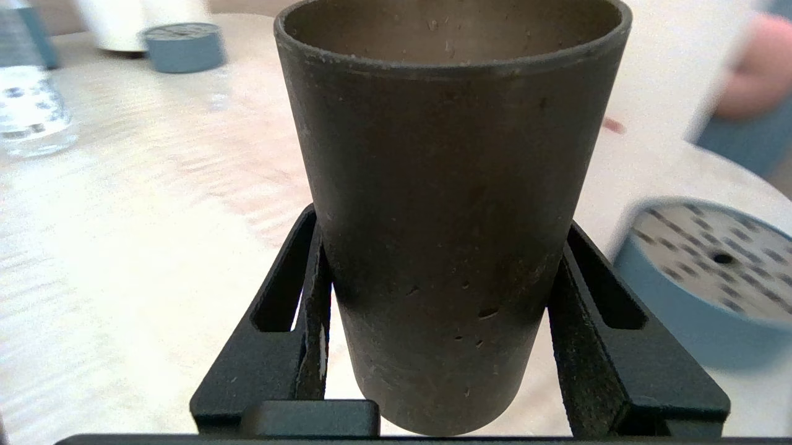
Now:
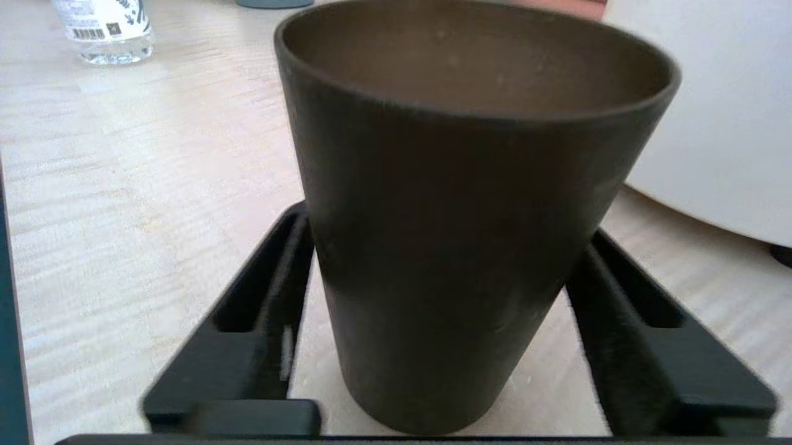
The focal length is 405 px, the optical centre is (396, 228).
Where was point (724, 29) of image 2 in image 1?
hidden
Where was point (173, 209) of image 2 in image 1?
[101, 294]
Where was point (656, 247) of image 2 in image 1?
hidden
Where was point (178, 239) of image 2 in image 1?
[106, 318]
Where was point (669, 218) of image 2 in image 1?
hidden
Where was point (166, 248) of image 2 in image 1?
[97, 326]
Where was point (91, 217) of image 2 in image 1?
[36, 308]
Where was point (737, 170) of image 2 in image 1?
hidden
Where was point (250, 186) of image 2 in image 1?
[162, 266]
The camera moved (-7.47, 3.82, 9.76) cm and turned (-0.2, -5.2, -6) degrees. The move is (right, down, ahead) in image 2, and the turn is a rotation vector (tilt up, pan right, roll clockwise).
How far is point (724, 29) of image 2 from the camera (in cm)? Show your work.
Match in image 1: hidden, so can't triangulate
Depth ≈ 18.2 cm
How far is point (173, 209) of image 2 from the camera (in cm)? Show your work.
Match in image 1: (101, 294)
Lens distortion: small
Corrected for the turn = (101, 294) rotated by (0.2, 5.2, 6) degrees = (149, 261)
Disparity in y = 261 − 209 = 52 px
Pixels from centre = 261 − 228 = 33 px
Depth = (focal length × move down − pixels from centre × move ahead) ÷ disparity = (405 × 3.82 − 33 × 9.76) ÷ 52 = (1547.1 − 322.08) ÷ 52 = 1225.02 ÷ 52 = 23.6 cm
